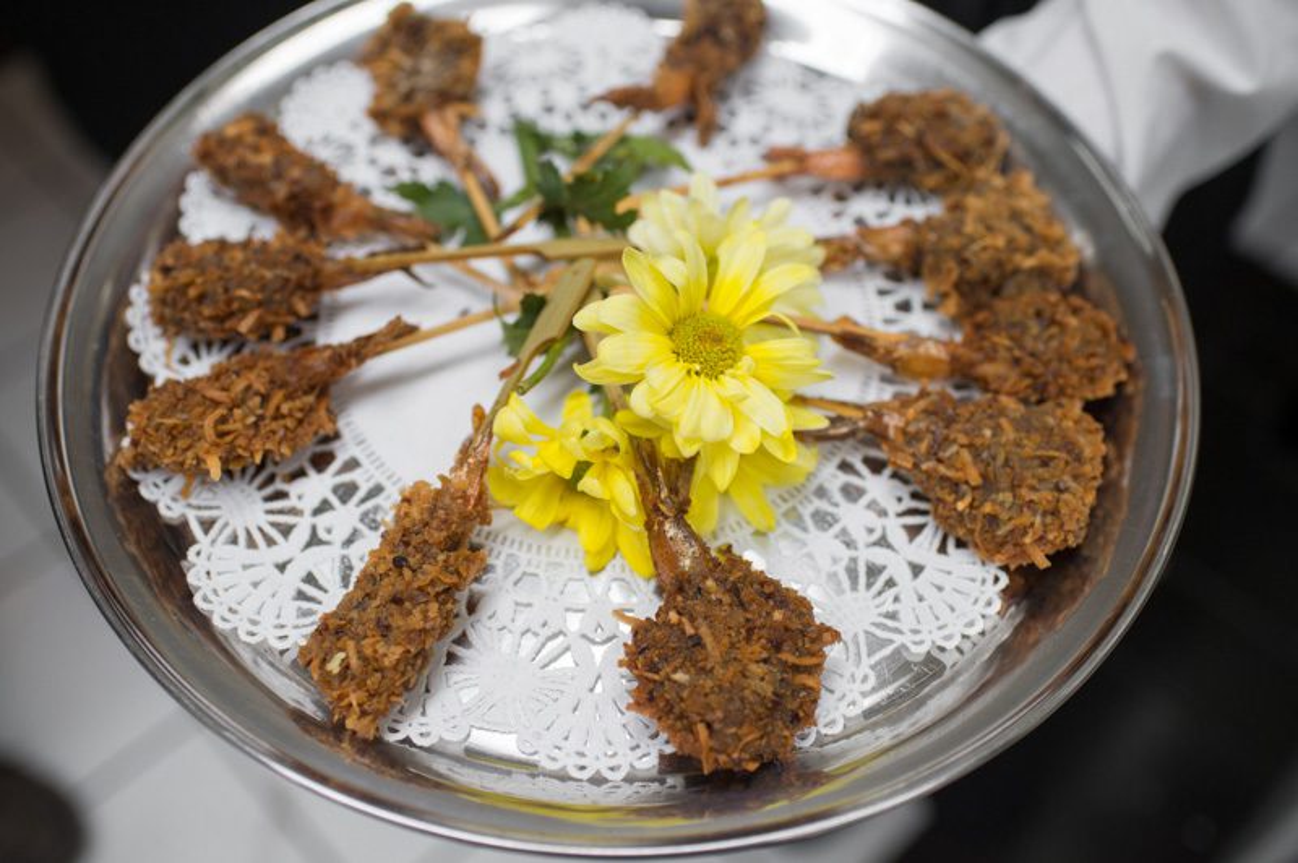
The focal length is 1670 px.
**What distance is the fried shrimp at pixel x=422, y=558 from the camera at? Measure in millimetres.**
From the lens, the fried shrimp at pixel x=422, y=558 is about 446mm away.

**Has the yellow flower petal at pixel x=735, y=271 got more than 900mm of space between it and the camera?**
no

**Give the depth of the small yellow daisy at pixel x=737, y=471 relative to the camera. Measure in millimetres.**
The z-distance from the camera to the small yellow daisy at pixel x=737, y=471 is 464mm.

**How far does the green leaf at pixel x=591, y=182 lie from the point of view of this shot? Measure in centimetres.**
The green leaf at pixel x=591, y=182 lies at roughly 51.3cm from the camera.

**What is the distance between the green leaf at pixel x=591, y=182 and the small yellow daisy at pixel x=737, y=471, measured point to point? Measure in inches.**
The distance separating the green leaf at pixel x=591, y=182 and the small yellow daisy at pixel x=737, y=471 is roughly 4.3in.

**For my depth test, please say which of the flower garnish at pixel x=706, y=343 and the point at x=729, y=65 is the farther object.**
Of the flower garnish at pixel x=706, y=343 and the point at x=729, y=65, the one farther from the camera is the point at x=729, y=65.

